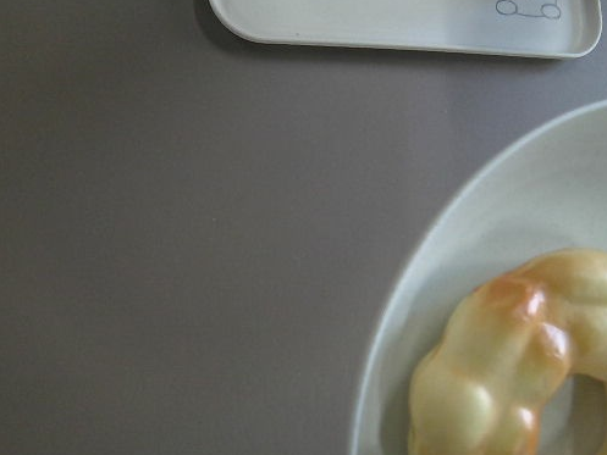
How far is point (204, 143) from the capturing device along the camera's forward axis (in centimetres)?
35.0

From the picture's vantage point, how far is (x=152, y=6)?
0.349 m

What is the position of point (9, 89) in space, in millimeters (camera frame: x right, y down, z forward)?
(-164, -77, 323)

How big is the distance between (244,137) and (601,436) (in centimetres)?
25.7

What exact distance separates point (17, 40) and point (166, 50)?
0.267ft

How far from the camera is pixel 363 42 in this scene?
0.377 metres

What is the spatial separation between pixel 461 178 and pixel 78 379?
0.900ft

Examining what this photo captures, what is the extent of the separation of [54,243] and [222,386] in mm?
125

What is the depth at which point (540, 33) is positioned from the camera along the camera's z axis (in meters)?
0.424

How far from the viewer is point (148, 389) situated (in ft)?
1.073

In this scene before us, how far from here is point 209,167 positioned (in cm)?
34.9

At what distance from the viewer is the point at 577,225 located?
17.3 cm

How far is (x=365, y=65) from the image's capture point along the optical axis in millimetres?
385

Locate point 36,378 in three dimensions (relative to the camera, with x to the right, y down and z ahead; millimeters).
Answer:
(-143, 81, 312)

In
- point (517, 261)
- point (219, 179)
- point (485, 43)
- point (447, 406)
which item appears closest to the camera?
point (447, 406)

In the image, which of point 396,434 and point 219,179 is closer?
point 396,434

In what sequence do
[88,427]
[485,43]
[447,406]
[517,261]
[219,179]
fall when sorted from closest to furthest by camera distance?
[447,406] < [517,261] < [88,427] < [219,179] < [485,43]

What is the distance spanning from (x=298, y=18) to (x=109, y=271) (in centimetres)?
19.9

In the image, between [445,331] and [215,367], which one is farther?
[215,367]

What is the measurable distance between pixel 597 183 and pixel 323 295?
0.699 ft

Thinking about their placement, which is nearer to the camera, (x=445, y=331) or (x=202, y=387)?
(x=445, y=331)

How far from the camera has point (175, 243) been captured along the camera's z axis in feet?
1.113

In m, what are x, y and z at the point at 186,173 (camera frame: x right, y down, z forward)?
(-0.070, -0.032, 0.345)
